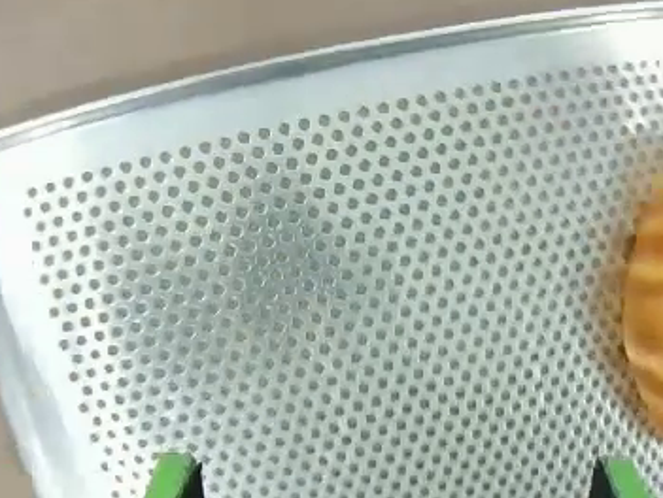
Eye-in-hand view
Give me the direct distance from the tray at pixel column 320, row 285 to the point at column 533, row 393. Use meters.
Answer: The distance is about 0.11 m.
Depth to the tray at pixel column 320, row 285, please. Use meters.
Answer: That's 0.28 m.
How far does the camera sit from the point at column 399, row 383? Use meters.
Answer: Roughly 0.29 m from the viewpoint.
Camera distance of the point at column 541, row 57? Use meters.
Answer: 0.27 m, roughly.
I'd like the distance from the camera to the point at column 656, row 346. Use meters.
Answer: I'd say 0.26 m.
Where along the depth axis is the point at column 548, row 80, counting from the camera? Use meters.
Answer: Depth: 0.28 m.
